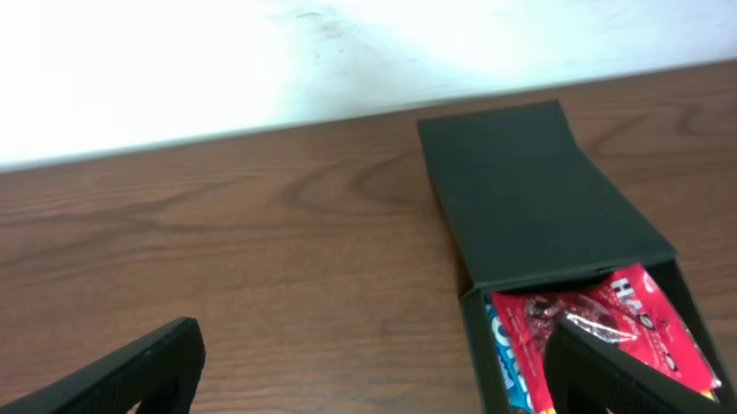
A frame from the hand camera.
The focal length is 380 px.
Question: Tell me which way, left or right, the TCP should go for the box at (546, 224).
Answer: right

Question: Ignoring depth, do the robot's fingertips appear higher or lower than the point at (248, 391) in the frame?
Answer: higher

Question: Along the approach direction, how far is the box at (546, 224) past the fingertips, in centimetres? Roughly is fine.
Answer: 28

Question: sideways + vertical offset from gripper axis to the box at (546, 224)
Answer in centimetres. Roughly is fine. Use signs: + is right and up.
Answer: (19, -12)

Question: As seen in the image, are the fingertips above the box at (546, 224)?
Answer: no

